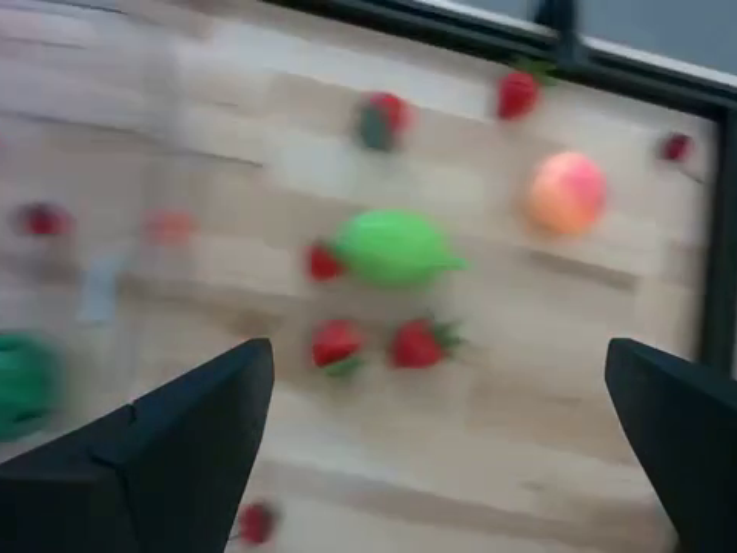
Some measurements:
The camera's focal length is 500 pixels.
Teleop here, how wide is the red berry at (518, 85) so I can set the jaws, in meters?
0.027m
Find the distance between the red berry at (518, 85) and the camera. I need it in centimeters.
35.6cm
